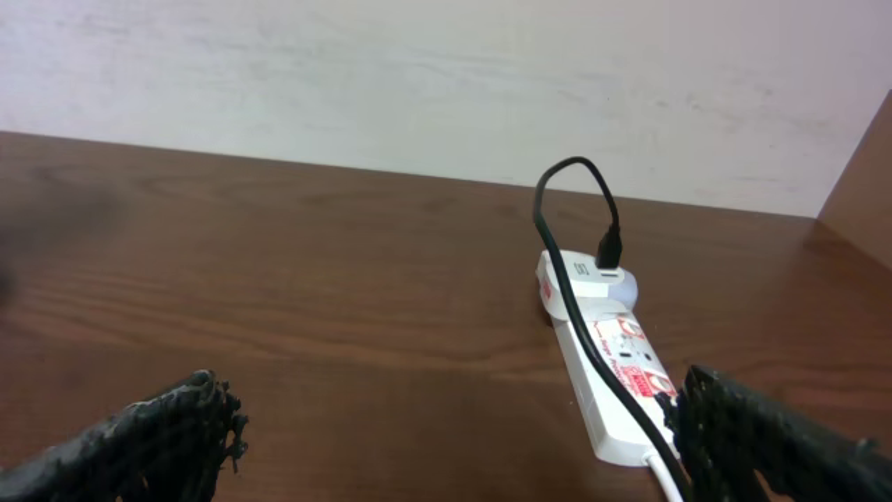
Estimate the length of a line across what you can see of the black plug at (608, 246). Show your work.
Real size ≈ 3.0 cm
Edges: (608, 230), (608, 268)
Apparent size = 268 − 230 = 38 px
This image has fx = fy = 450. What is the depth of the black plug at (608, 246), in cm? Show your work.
Distance from the camera = focal length × real size / apparent size = 450 × 3.0 / 38 = 35.5 cm
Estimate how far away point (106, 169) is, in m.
0.54
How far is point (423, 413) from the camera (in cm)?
28.8
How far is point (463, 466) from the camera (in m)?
0.26
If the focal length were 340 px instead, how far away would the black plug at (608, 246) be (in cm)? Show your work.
Distance from the camera = focal length × real size / apparent size = 340 × 3.0 / 38 = 26.8 cm
